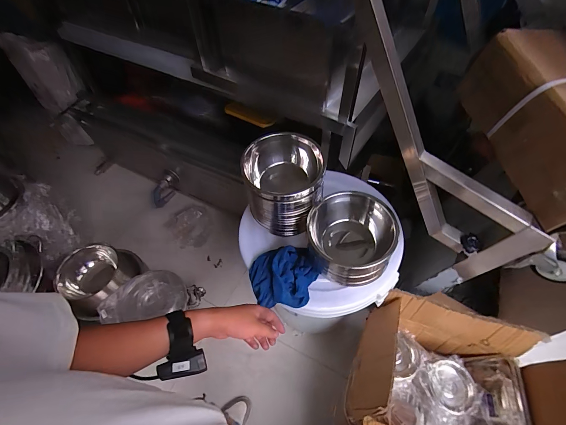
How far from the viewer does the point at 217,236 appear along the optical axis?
1646mm

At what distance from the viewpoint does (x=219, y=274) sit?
1.54m

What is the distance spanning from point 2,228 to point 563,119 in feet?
5.83

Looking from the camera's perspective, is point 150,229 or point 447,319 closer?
point 447,319

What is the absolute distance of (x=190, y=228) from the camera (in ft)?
5.53

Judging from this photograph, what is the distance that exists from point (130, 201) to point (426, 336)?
181.4cm

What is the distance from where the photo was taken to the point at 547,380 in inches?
31.78

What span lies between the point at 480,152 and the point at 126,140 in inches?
69.96

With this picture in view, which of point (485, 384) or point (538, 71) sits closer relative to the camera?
point (538, 71)

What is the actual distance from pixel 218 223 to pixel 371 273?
1.09 metres

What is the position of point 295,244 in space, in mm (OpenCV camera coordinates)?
(41, 104, 953)

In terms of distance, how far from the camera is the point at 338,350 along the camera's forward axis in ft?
4.15

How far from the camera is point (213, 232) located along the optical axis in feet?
5.42

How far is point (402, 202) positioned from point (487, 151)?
0.51 metres

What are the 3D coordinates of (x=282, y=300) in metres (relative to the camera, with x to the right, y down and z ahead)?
(-0.001, 0.245, 0.810)

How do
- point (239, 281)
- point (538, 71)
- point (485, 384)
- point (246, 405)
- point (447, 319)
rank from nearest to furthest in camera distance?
1. point (538, 71)
2. point (447, 319)
3. point (485, 384)
4. point (246, 405)
5. point (239, 281)

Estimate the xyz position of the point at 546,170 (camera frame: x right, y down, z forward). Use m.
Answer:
(0.569, -0.090, 0.626)

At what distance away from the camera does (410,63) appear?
147.4 cm

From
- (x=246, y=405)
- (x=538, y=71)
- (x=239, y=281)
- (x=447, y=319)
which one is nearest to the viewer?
(x=538, y=71)

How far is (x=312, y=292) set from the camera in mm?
877

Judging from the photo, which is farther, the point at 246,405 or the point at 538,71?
the point at 246,405

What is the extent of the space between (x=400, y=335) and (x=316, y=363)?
47.0 centimetres

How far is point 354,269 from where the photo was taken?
2.359 feet
